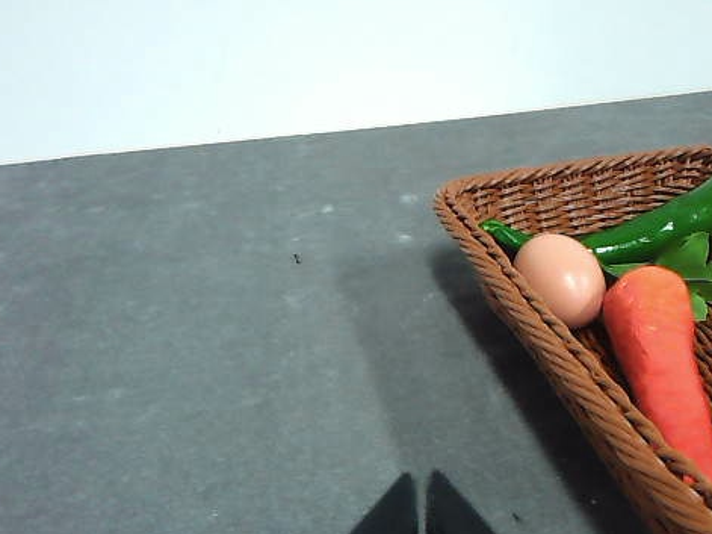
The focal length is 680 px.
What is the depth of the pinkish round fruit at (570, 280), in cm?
36.8
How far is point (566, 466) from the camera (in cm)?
29.7
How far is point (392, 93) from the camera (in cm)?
69.3
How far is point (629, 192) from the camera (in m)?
0.436
